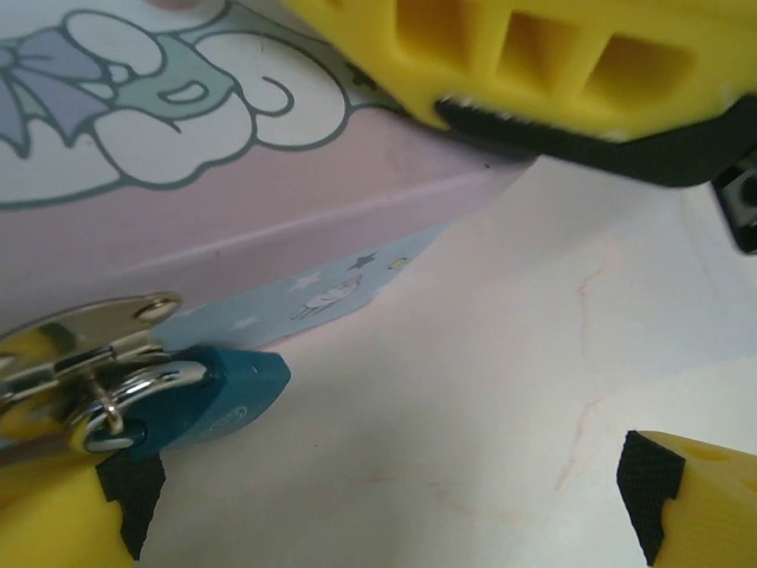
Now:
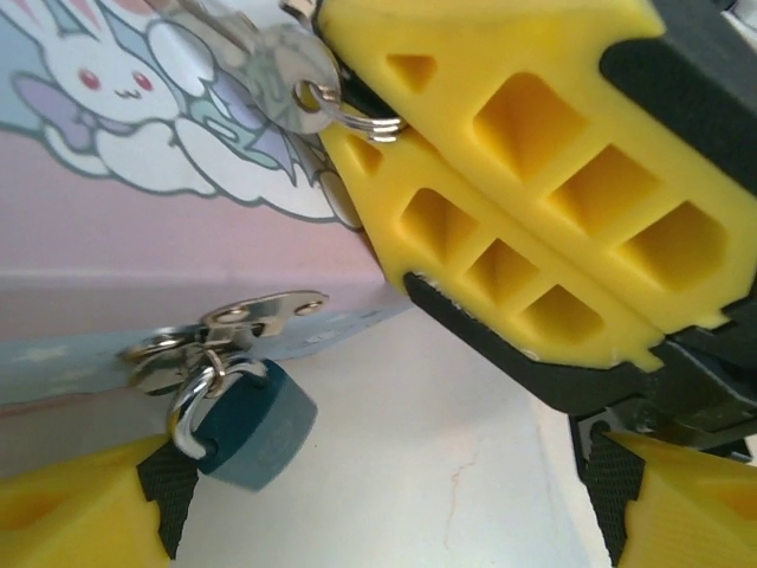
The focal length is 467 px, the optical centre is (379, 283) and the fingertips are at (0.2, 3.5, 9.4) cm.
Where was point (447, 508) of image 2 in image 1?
[579, 321]
